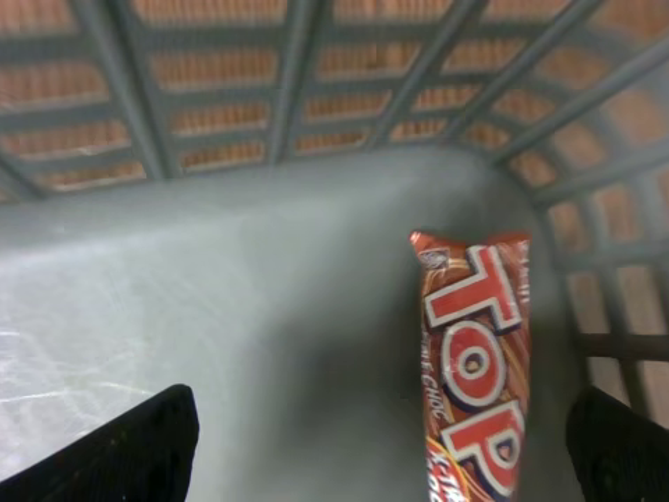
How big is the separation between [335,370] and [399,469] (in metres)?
0.045

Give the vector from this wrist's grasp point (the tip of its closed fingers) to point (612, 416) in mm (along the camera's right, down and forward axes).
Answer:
(40, -5, -21)

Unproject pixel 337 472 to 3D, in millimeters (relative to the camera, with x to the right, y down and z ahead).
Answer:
(2, 81, 165)

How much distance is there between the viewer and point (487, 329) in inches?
6.42

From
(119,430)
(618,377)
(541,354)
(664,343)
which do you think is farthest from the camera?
(541,354)

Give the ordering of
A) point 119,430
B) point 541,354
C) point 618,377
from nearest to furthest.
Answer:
1. point 119,430
2. point 618,377
3. point 541,354

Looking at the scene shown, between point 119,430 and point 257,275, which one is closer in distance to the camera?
point 119,430

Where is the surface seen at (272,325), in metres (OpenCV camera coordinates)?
(-0.022, 0.027, 0.166)

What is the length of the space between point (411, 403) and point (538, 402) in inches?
2.26

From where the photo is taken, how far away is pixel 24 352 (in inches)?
5.75

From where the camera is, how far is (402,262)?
0.180m

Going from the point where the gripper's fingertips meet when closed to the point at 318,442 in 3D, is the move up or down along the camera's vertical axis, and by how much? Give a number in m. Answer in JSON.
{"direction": "down", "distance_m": 0.036}

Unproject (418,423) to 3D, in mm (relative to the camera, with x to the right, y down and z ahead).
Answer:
(33, 67, 174)

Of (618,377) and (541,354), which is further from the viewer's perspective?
(541,354)

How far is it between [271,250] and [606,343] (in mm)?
134

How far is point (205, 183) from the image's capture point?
0.164 m

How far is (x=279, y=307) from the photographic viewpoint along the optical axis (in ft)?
0.549

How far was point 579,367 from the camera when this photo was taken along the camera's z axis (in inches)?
7.12

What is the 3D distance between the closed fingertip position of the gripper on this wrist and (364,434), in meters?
0.081

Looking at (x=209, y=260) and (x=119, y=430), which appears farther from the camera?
(x=209, y=260)

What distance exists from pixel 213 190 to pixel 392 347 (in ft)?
0.290

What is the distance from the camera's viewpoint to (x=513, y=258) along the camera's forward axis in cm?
16.7

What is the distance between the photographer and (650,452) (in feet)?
0.206

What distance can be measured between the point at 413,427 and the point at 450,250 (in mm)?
70

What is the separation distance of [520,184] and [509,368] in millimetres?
76

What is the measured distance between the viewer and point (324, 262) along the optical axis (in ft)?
0.568

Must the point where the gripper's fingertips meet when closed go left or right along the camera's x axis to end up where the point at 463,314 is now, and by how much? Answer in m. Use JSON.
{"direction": "right", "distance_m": 0.039}
